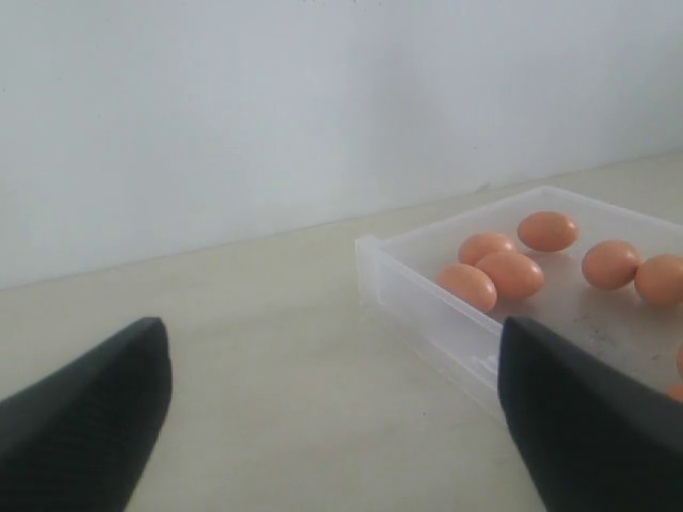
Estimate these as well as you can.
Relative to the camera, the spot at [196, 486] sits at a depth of 13.6 inches.
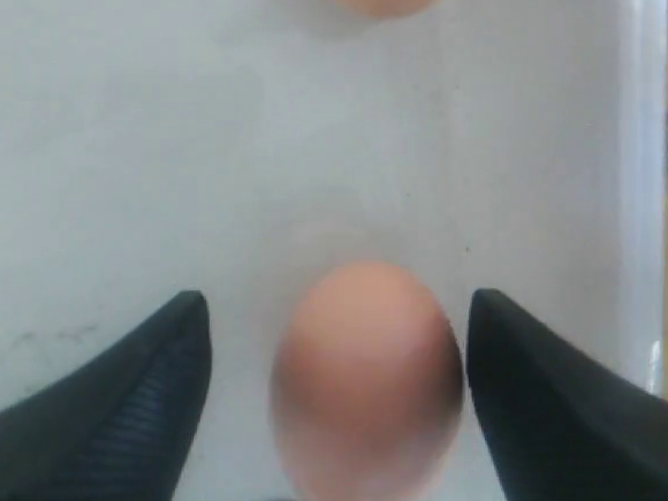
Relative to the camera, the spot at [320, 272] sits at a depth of 5.8 inches.
